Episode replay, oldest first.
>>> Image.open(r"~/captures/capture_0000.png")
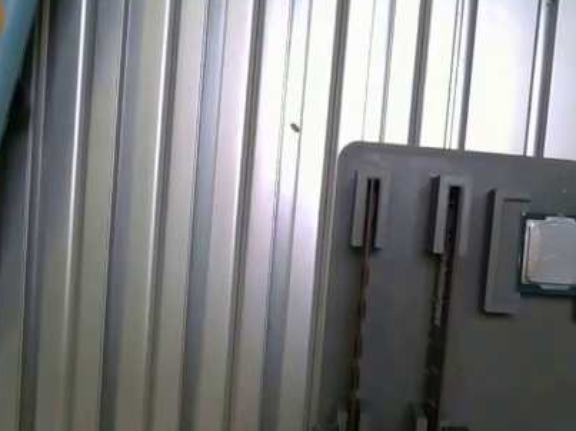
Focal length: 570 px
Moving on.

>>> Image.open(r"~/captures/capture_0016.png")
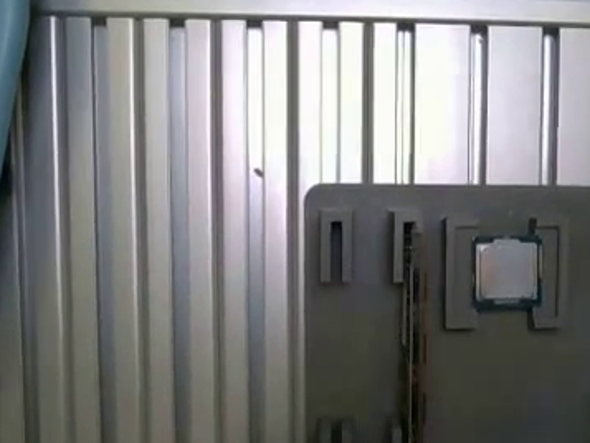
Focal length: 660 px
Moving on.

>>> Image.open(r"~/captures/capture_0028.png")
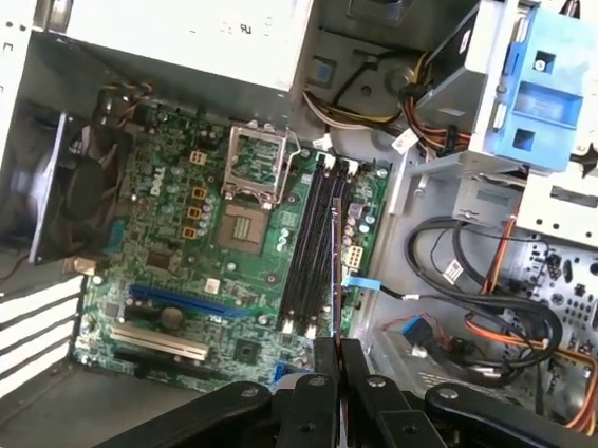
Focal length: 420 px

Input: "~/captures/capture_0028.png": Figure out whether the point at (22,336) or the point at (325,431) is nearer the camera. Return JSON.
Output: {"result": "point at (325,431)"}
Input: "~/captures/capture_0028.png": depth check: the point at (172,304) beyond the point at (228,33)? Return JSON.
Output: {"result": true}
